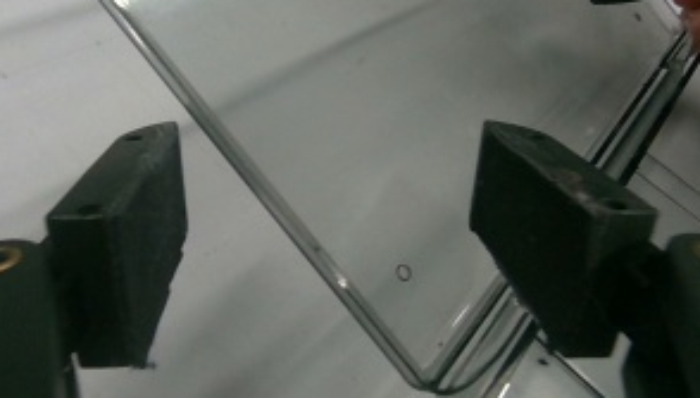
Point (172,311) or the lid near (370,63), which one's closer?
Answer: Point (172,311)
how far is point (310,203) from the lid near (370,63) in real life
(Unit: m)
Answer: About 0.073 m
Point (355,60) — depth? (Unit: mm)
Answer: About 196 mm
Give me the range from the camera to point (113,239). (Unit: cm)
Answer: About 6.4 cm
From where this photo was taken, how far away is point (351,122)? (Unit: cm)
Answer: About 17.6 cm
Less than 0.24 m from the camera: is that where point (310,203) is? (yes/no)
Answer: Yes
